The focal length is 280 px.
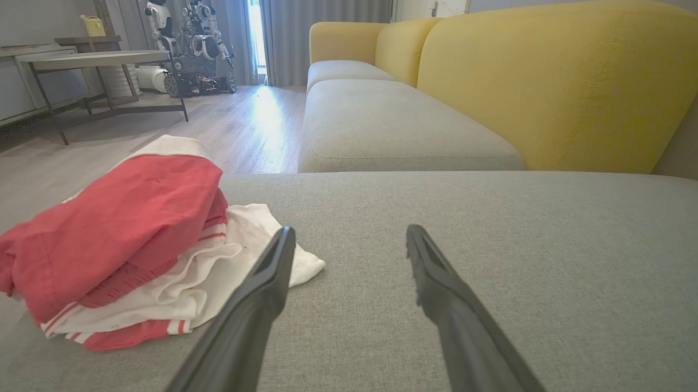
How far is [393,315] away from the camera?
0.733 ft

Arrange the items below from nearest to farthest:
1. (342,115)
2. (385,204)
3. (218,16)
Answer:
(385,204) < (342,115) < (218,16)

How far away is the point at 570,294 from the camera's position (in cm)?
24.1

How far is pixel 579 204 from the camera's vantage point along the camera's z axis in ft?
1.229

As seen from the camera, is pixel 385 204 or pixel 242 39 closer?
pixel 385 204

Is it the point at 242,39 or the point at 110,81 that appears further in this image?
the point at 242,39

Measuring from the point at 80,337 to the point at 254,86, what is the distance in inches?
148.39

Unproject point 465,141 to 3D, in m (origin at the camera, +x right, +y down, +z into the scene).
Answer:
(0.293, -0.139, 0.711)

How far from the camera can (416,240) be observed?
97 millimetres

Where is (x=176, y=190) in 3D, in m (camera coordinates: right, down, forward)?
(-0.141, -0.004, 0.227)

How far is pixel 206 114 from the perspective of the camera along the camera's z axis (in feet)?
7.467

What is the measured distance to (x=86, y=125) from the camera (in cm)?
194.9

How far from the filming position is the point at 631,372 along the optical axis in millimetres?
185

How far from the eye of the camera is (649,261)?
27.7 cm

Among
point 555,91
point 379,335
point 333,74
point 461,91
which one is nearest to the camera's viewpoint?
point 379,335

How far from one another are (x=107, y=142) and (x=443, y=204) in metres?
2.081

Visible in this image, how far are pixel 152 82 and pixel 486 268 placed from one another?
12.210 ft

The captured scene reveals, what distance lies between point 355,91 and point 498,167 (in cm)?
72.5

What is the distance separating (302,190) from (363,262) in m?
0.178

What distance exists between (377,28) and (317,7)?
1136mm

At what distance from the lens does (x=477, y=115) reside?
980 mm

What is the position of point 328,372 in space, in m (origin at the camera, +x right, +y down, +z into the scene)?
(-0.014, 0.123, 0.186)

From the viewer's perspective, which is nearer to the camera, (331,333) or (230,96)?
(331,333)
